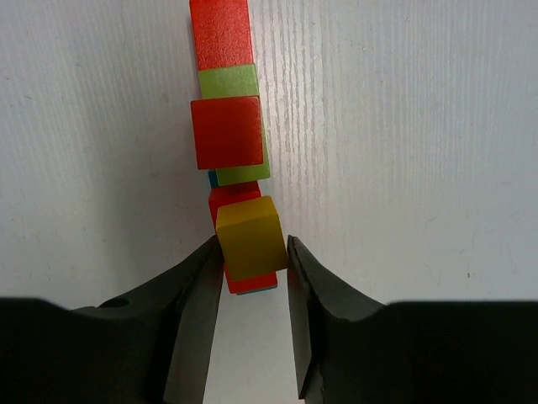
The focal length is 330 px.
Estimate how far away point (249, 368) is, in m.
0.222
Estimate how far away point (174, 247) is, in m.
0.193
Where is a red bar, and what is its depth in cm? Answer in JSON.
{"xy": [221, 24], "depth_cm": 14.2}
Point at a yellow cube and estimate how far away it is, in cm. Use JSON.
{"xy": [249, 231], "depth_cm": 12.8}
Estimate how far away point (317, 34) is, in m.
0.170
